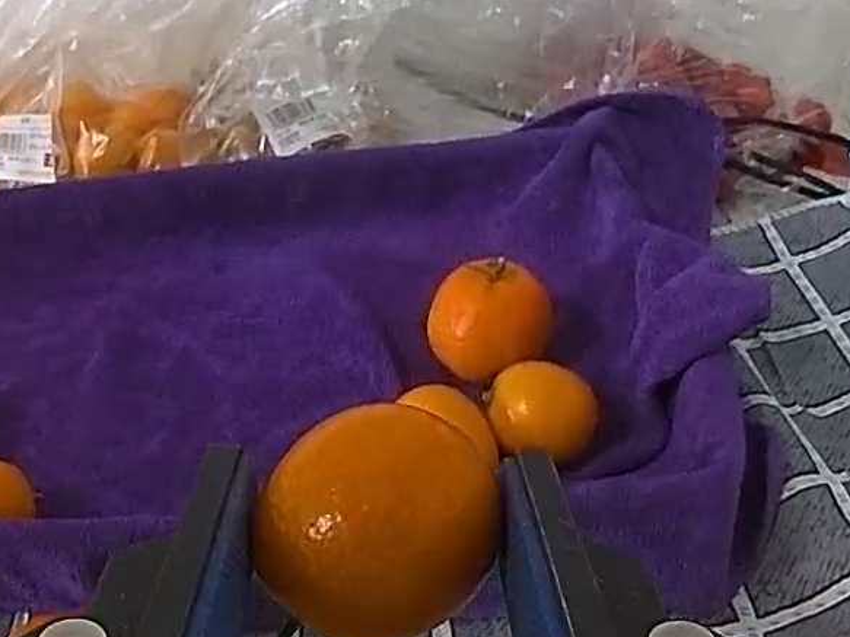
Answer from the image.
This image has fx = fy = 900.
For the purple-towel-lined tray seen at 112,328 to get to the large orange seen at 379,505, it must be dragged across the image to the right.
toward the large orange seen at 379,505, the camera-relative depth direction for the purple-towel-lined tray seen at 112,328: closer
